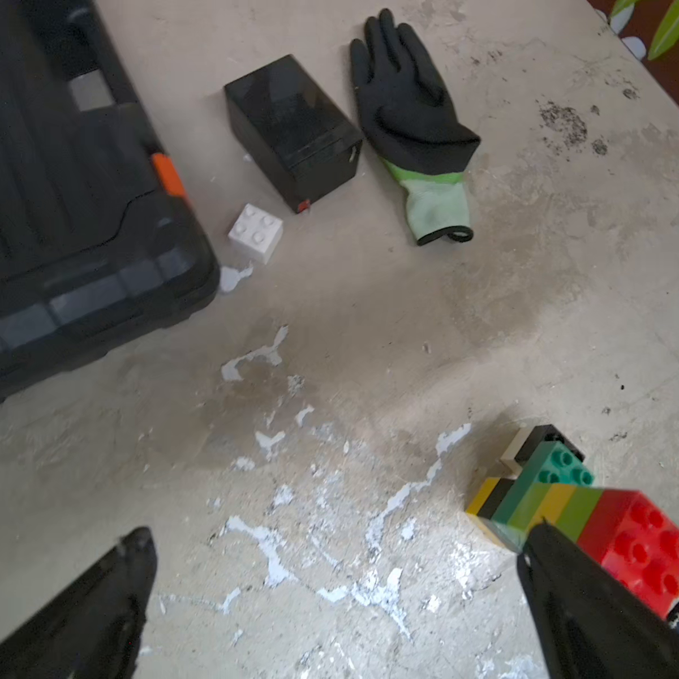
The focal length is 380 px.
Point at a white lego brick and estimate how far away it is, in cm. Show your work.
Location: (256, 234)
Opposite edges: (235, 222), (276, 244)
Apparent span = √((276 − 235)² + (244 − 222)²) = 47 px
Actual span ≈ 3.5 cm
Distance from the camera = focal length × actual span ÷ apparent span = 380 × 3.5 ÷ 47 = 28.3 cm
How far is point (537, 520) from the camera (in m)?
0.207
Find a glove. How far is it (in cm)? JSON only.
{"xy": [425, 145], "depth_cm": 35.7}
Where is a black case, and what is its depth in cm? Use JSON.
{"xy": [7, 246], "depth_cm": 21.2}
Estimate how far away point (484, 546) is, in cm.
27.9
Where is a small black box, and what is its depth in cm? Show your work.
Location: (301, 140)
Opposite edges: (253, 158), (330, 99)
Apparent span = √((330 − 253)² + (158 − 99)²) = 97 px
Actual span ≈ 7.7 cm
Distance from the camera = focal length × actual span ÷ apparent span = 380 × 7.7 ÷ 97 = 30.2 cm
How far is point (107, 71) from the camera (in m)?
0.291
